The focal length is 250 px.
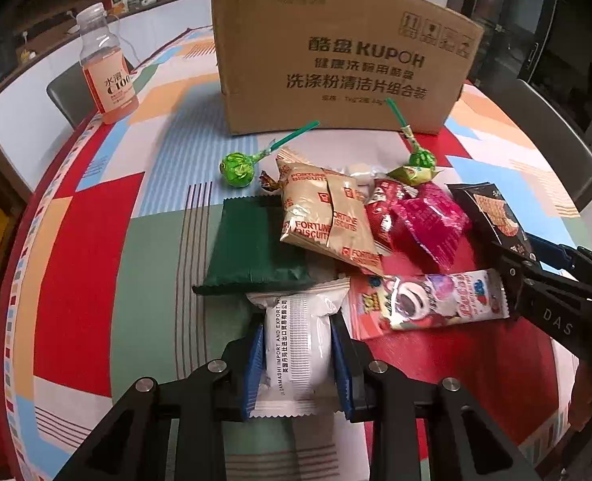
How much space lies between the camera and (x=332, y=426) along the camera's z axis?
0.324 ft

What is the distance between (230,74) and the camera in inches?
6.09

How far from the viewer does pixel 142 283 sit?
136 millimetres

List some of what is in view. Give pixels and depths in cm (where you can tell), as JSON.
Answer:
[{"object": "dark green packet", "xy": [255, 246], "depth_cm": 11.3}, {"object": "pink drink bottle", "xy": [106, 86]}, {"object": "pink cartoon wafer packet", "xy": [432, 302], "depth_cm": 12.4}, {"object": "magenta packet", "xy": [428, 226], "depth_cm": 14.2}, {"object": "round table", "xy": [82, 234]}, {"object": "white snack packet", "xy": [300, 347], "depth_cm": 9.2}]

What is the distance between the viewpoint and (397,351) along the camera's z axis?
12.0 cm

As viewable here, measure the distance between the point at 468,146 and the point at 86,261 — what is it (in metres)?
0.416

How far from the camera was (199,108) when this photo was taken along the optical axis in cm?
24.9

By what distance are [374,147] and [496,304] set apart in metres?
0.170

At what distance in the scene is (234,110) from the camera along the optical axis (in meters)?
0.184

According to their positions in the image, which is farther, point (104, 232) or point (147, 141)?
point (147, 141)

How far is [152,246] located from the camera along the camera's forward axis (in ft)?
0.493

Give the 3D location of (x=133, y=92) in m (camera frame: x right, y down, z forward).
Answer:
(-0.234, -0.221, 0.254)

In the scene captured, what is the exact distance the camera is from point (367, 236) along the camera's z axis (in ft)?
0.412

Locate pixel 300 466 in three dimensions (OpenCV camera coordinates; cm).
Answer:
(0.2, 11.4, 8.6)

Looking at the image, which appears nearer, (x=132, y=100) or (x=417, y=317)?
(x=417, y=317)

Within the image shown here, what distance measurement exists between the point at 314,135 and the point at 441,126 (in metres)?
0.149

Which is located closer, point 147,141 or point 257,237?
point 257,237

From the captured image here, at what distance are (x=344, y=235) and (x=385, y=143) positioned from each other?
0.155 m
